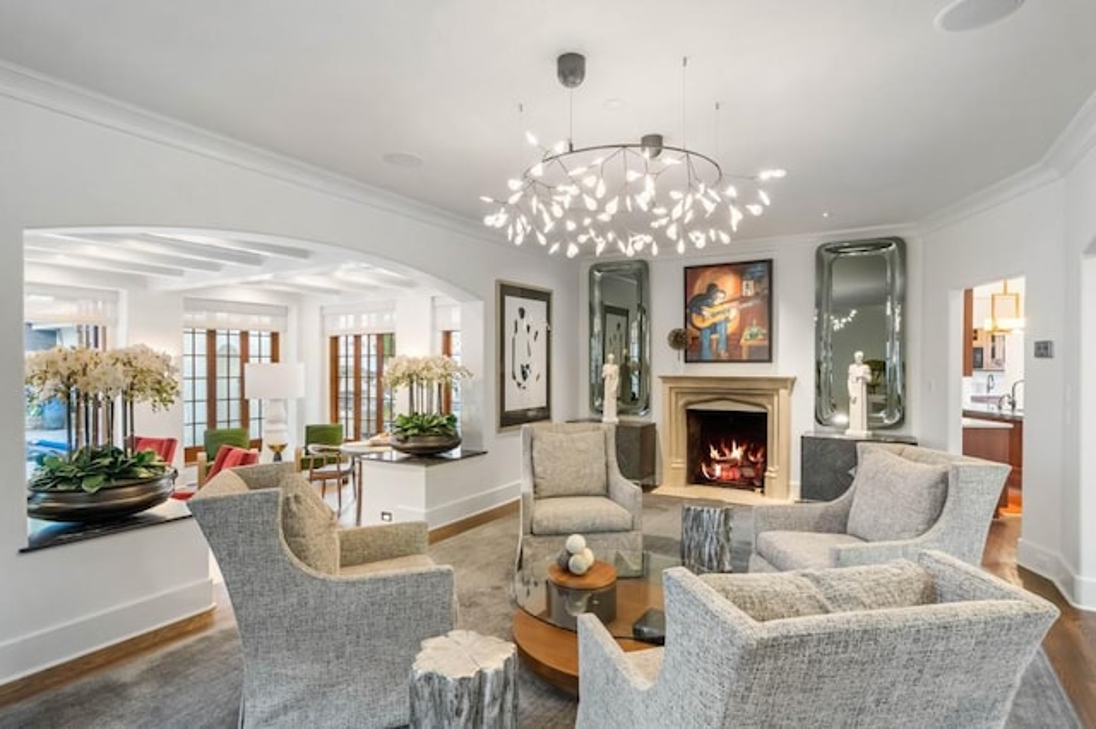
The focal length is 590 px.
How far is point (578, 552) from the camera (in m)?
2.93
